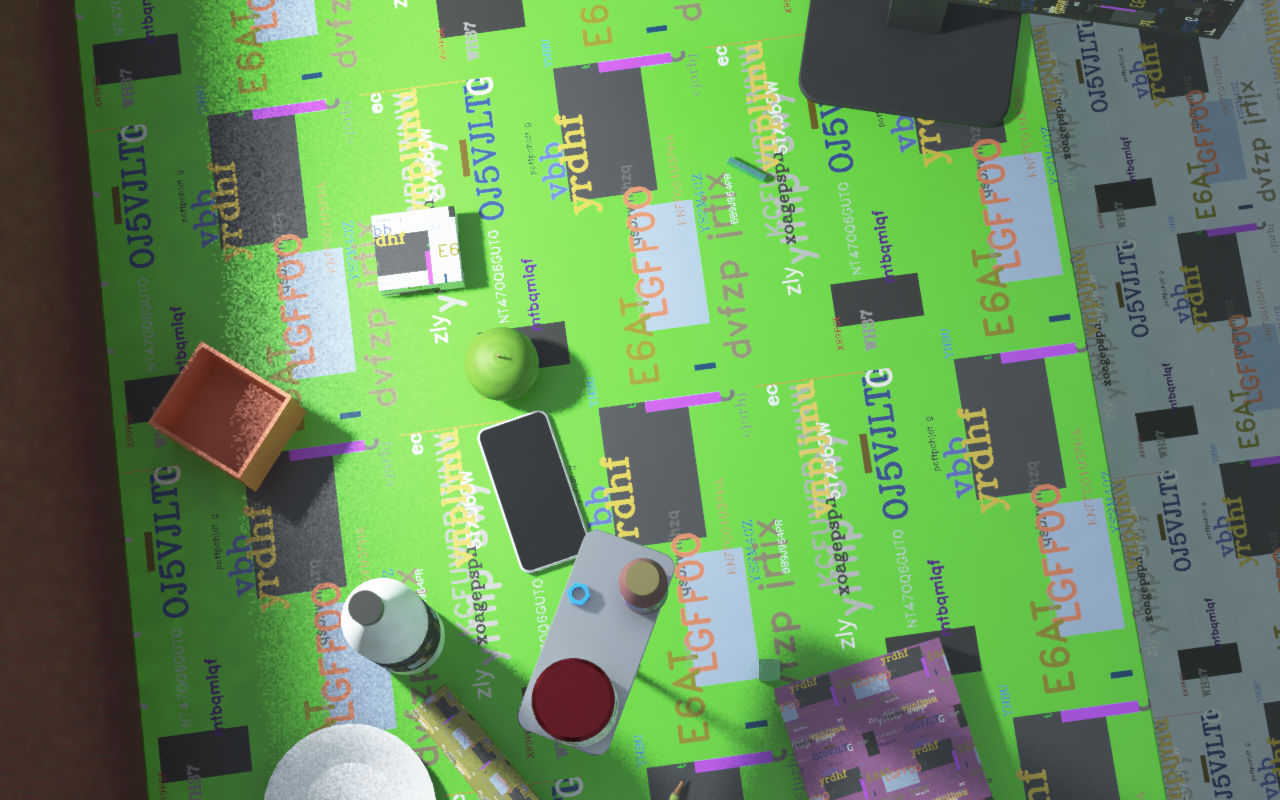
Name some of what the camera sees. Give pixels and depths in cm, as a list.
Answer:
- phone (533, 491): 232.2 cm
- bottle (643, 586): 205.2 cm

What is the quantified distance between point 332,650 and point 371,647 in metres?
0.219

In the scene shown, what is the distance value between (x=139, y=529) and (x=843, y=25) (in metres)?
0.891

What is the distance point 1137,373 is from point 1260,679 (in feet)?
1.509

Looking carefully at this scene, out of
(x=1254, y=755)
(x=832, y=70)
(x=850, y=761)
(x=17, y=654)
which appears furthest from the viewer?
(x=1254, y=755)

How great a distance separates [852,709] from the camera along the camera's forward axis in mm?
2257

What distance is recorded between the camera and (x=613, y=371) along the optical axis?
235.1cm

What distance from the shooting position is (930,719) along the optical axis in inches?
88.73

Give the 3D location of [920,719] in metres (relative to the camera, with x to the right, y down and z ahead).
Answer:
(0.274, 0.312, 2.254)

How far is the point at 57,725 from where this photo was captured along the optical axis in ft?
6.882

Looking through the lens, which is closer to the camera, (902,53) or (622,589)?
(622,589)

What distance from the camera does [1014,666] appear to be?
2.286 metres

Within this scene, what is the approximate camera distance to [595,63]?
241.3 centimetres

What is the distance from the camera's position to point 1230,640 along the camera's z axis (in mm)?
3212

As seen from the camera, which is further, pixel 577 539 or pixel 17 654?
pixel 577 539

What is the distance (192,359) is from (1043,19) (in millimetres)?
1606

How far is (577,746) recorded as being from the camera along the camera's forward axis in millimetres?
2118

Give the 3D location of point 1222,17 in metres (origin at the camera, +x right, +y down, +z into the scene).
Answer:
(0.558, -0.366, 2.209)
